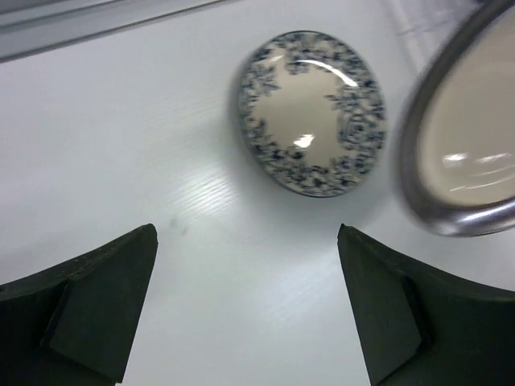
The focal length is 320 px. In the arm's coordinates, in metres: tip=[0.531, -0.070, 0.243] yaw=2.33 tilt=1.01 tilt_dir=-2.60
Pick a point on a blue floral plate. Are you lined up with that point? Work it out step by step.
Blue floral plate: pixel (311, 104)
Where the gripper would land if lowered vertically: (191, 228)
Offset right in the picture ≈ 0.155 m
Offset up in the picture ≈ 0.163 m
Picture right, in the arm's axes = (cos(yaw), sin(yaw)) = (cos(2.33), sin(2.33)) = (-0.688, 0.725)
Picture up, in the arm's axes = (-sin(yaw), cos(yaw)) = (-0.725, -0.688)
Move = offset right × picture right + offset up × picture up = 0.155 × (-0.688, 0.725) + 0.163 × (-0.725, -0.688) = (-0.225, 0.000) m
New position = tip + move = (0.531, -0.070) + (-0.225, 0.000) = (0.306, -0.070) m
Distance to move = √((-0.225)² + 0.000²) = 0.225 m
Lined up (within 0.02 m)? 0.225 ≥ 0.02, so no
